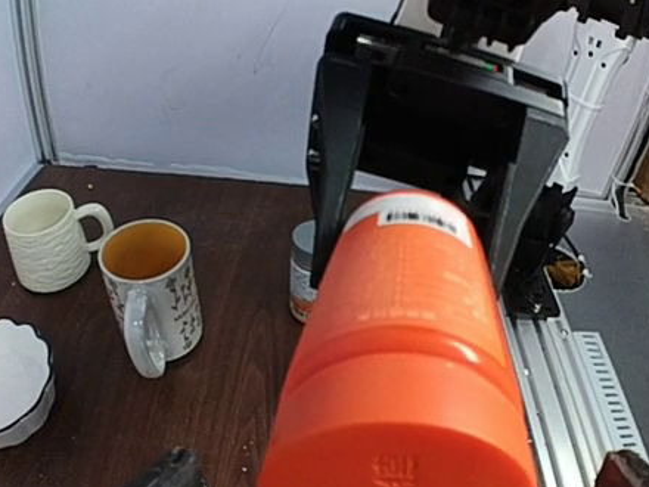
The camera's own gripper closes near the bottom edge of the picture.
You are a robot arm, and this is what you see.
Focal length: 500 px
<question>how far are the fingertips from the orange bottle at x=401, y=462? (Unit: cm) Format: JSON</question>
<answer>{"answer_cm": 2.6}</answer>
